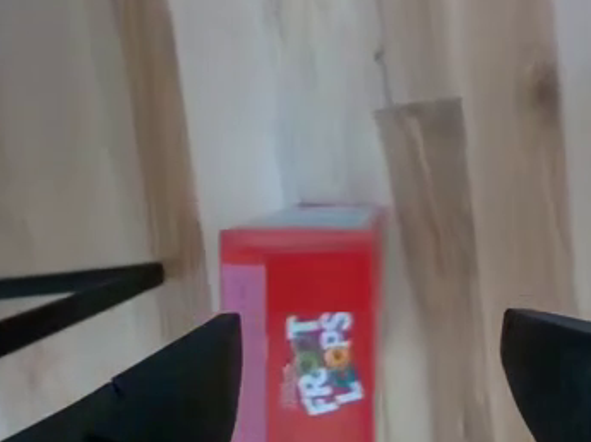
Input: How far into the scene is the red box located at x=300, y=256, counting from the camera in millimetres? Digits only.
Output: 148
Input: How far must the arm move sideways so the gripper is aligned with the red box in millimetres? Digits only. Count right as positive.
Output: -15
